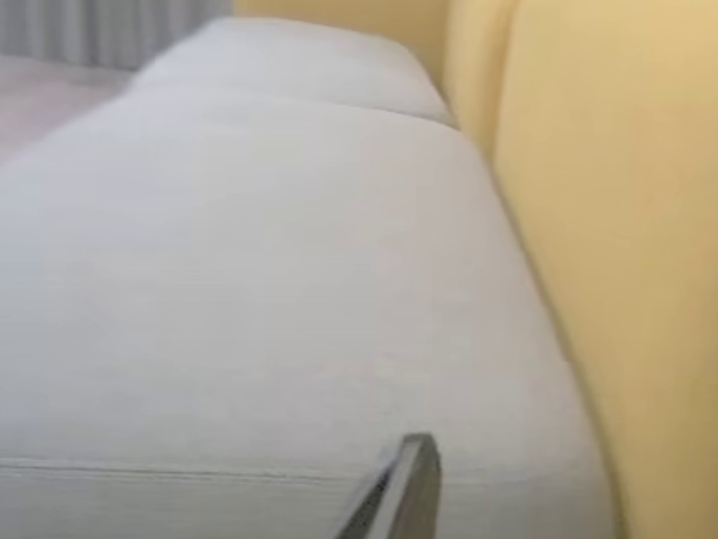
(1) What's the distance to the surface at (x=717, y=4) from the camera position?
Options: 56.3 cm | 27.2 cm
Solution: 56.3 cm
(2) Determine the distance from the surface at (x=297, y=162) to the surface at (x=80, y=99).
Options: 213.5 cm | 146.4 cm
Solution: 213.5 cm
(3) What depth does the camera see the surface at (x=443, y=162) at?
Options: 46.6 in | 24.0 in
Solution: 46.6 in
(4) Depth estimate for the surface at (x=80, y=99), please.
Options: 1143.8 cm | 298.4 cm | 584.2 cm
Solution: 298.4 cm
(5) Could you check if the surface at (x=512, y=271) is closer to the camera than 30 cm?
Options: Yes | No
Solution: No
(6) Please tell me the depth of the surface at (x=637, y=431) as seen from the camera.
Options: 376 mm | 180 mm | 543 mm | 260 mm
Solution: 543 mm
